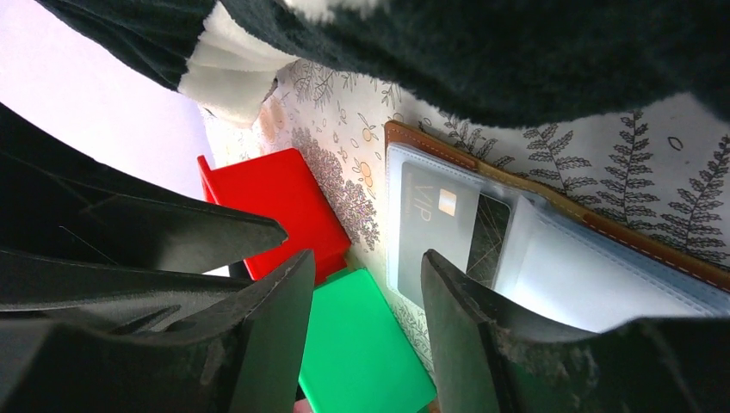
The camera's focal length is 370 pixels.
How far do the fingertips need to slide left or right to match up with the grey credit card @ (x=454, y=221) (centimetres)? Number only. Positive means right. 3.8
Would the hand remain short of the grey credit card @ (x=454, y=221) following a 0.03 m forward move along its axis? nope
